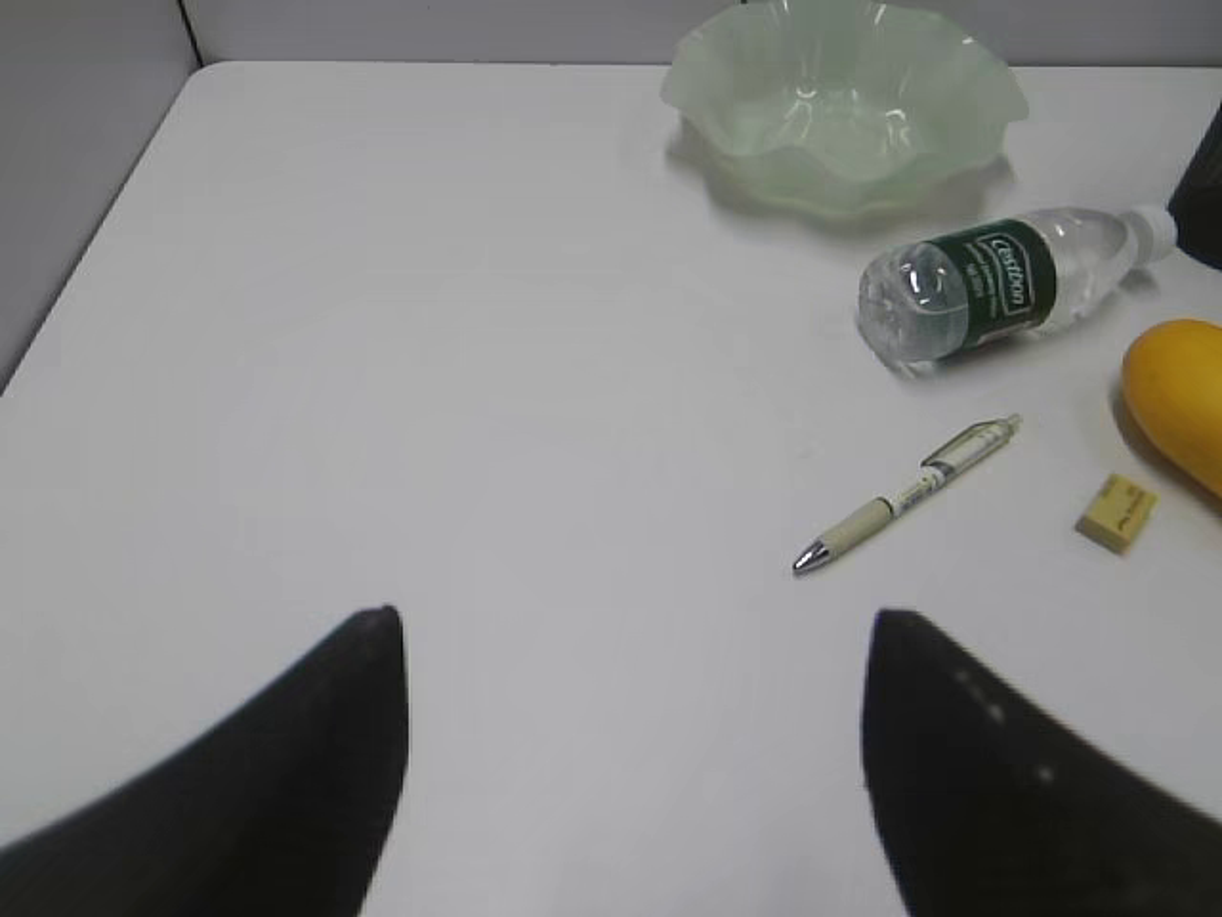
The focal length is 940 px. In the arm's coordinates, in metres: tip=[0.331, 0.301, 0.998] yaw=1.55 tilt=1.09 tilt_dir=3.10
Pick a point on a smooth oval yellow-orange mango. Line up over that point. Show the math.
Smooth oval yellow-orange mango: pixel (1173, 363)
Where the gripper would land: below the picture
Gap right in the picture ~ 0.259 m
Gap up in the picture ~ 0.249 m
Picture right, in the arm's axes = (cos(yaw), sin(yaw)) = (cos(1.55), sin(1.55)) = (0.021, 1.000)
Picture up, in the arm's axes = (-sin(yaw), cos(yaw)) = (-1.000, 0.021)
Move = gap right * picture right + gap up * picture up = 0.259 * (0.021, 1.000) + 0.249 * (-1.000, 0.021) = (-0.244, 0.264) m
Target = tip + move = (0.331, 0.301) + (-0.244, 0.264) = (0.087, 0.565) m
Distance to move = sqrt((-0.244)**2 + 0.264**2) = 0.359 m
Lined up before moving (within 0.02 m)? 0.359 >= 0.02, so no
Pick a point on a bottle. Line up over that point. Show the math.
Bottle: pixel (948, 295)
Where the gripper would land: below the picture
Gap right in the picture ~ 0.165 m
Gap up in the picture ~ 0.289 m
Picture right, in the arm's axes = (cos(yaw), sin(yaw)) = (cos(1.55), sin(1.55)) = (0.021, 1.000)
Picture up, in the arm's axes = (-sin(yaw), cos(yaw)) = (-1.000, 0.021)
Move = gap right * picture right + gap up * picture up = 0.165 * (0.021, 1.000) + 0.289 * (-1.000, 0.021) = (-0.286, 0.171) m
Target = tip + move = (0.331, 0.301) + (-0.286, 0.171) = (0.045, 0.472) m
Distance to move = sqrt((-0.286)**2 + 0.171**2) = 0.333 m
Lined up before moving (within 0.02 m)? 0.333 >= 0.02, so no
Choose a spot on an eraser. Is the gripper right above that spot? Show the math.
Eraser: pixel (1114, 520)
Where the gripper would land: below the picture
Gap right in the picture ~ 0.223 m
Gap up in the picture ~ 0.184 m
Picture right, in the arm's axes = (cos(yaw), sin(yaw)) = (cos(1.55), sin(1.55)) = (0.021, 1.000)
Picture up, in the arm's axes = (-sin(yaw), cos(yaw)) = (-1.000, 0.021)
Move = gap right * picture right + gap up * picture up = 0.223 * (0.021, 1.000) + 0.184 * (-1.000, 0.021) = (-0.179, 0.227) m
Target = tip + move = (0.331, 0.301) + (-0.179, 0.227) = (0.152, 0.528) m
Distance to move = sqrt((-0.179)**2 + 0.227**2) = 0.289 m
Lined up (within 0.02 m)? 0.289 >= 0.02, so no
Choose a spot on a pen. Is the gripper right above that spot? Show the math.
Pen: pixel (982, 438)
Where the gripper would land: below the picture
Gap right in the picture ~ 0.180 m
Gap up in the picture ~ 0.233 m
Picture right, in the arm's axes = (cos(yaw), sin(yaw)) = (cos(1.55), sin(1.55)) = (0.021, 1.000)
Picture up, in the arm's axes = (-sin(yaw), cos(yaw)) = (-1.000, 0.021)
Move = gap right * picture right + gap up * picture up = 0.180 * (0.021, 1.000) + 0.233 * (-1.000, 0.021) = (-0.229, 0.185) m
Target = tip + move = (0.331, 0.301) + (-0.229, 0.185) = (0.102, 0.486) m
Distance to move = sqrt((-0.229)**2 + 0.185**2) = 0.294 m
Lined up (within 0.02 m)? 0.294 >= 0.02, so no
